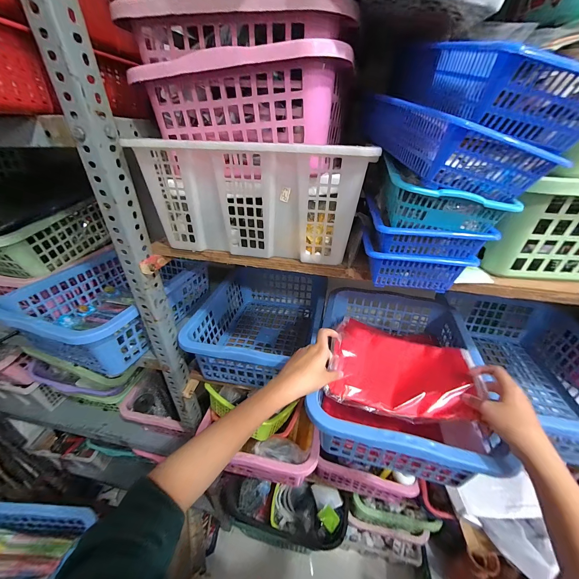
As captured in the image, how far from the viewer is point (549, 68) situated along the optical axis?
0.616 ft

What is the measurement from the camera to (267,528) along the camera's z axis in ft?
3.14

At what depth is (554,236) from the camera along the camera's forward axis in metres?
0.33

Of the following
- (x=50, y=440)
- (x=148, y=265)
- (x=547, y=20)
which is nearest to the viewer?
(x=547, y=20)

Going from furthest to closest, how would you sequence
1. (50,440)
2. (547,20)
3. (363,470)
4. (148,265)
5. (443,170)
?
(50,440)
(363,470)
(148,265)
(547,20)
(443,170)

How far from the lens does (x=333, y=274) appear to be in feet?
1.35

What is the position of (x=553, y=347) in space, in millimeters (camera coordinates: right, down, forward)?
(687, 152, 664)

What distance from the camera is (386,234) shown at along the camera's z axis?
11.97 inches

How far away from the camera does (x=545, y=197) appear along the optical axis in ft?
1.00

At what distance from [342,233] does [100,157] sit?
1.169 feet

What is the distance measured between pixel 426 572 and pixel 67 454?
1.59m

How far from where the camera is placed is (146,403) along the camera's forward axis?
0.85 meters

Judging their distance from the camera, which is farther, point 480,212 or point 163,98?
point 163,98

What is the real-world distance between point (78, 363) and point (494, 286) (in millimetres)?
991

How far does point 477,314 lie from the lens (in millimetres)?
754

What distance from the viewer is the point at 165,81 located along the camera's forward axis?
347mm

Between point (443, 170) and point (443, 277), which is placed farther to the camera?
point (443, 277)

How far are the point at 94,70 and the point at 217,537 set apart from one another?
5.340 ft

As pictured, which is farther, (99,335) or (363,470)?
(363,470)

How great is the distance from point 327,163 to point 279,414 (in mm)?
555

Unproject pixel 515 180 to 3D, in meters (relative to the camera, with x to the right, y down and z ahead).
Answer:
(0.218, -0.105, 0.246)

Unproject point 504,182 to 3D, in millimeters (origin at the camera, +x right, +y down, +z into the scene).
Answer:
(210, -104, 249)

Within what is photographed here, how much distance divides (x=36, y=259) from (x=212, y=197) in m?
0.56
